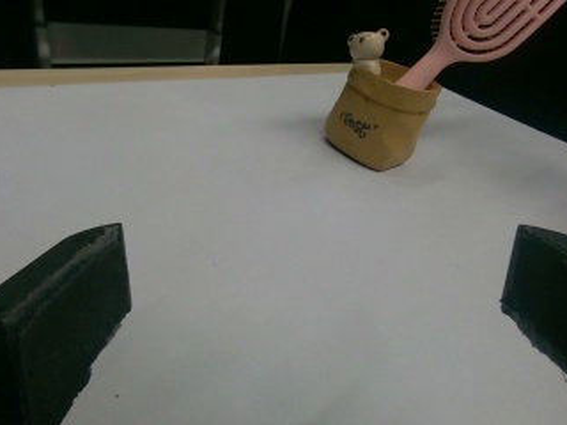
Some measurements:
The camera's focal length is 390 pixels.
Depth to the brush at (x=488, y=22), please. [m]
around 0.301 meters
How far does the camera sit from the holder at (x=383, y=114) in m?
around 0.317 meters
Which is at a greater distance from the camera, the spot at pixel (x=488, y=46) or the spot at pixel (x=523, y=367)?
the spot at pixel (x=488, y=46)
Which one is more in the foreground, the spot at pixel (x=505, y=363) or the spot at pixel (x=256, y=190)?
the spot at pixel (x=505, y=363)
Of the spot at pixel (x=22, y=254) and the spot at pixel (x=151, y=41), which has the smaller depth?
the spot at pixel (x=22, y=254)
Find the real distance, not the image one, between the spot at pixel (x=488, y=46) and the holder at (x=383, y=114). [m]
around 0.097 meters
